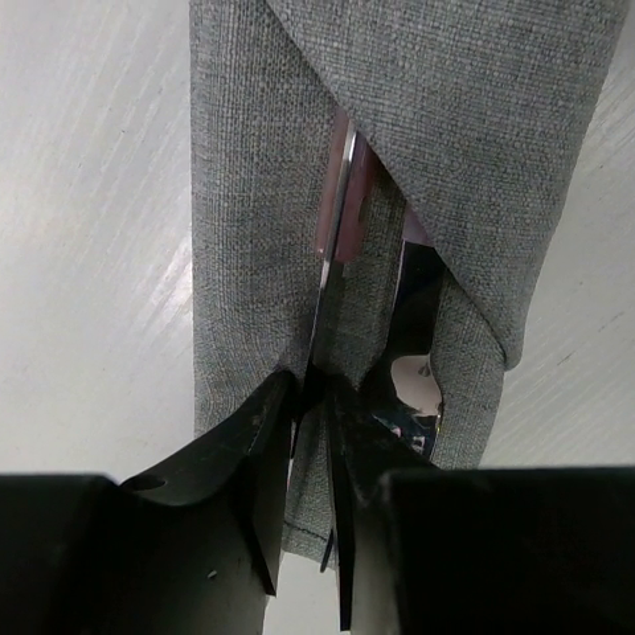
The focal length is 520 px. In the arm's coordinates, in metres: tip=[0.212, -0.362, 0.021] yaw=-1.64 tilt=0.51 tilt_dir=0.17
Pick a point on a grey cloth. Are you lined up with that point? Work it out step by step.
Grey cloth: pixel (470, 95)
Where the gripper would land: (307, 381)
Error right in the image ≈ 0.038 m
Error up in the image ≈ 0.075 m
Image right, in the arm's axes = (cos(yaw), sin(yaw)) = (cos(-1.64), sin(-1.64)) = (-0.069, -0.998)
Image up, in the arm's axes = (-sin(yaw), cos(yaw)) = (0.998, -0.069)
Move = error right × image right + error up × image up = 0.038 × (-0.069, -0.998) + 0.075 × (0.998, -0.069) = (0.072, -0.043) m
Goal = tip + move = (0.212, -0.362) + (0.072, -0.043) = (0.284, -0.405) m
Distance to move = √(0.072² + (-0.043)²) = 0.084 m
Lined up (within 0.02 m)? 0.084 ≥ 0.02, so no
